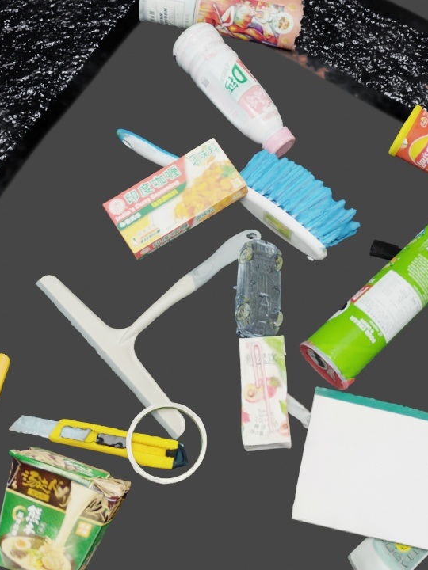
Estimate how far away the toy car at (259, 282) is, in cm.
85.6
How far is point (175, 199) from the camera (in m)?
0.849
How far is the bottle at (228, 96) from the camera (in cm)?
94.1
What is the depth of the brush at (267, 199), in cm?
90.6
